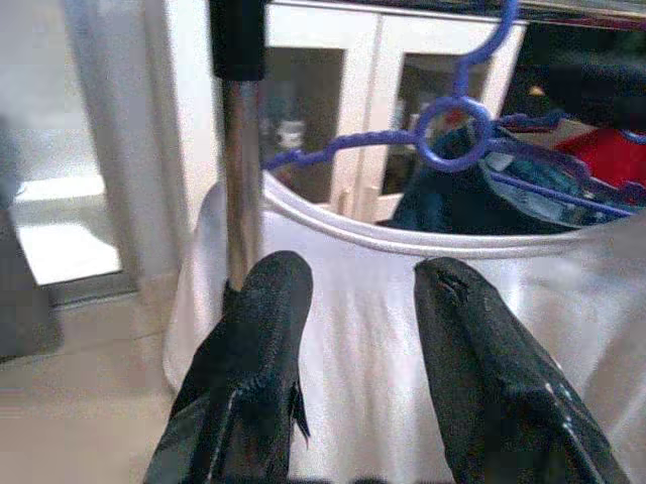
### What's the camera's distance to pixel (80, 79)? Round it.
87 centimetres

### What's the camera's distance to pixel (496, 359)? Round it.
6 centimetres

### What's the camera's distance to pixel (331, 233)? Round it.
27 centimetres

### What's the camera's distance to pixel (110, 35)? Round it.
83 centimetres

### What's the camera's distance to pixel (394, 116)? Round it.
82 centimetres

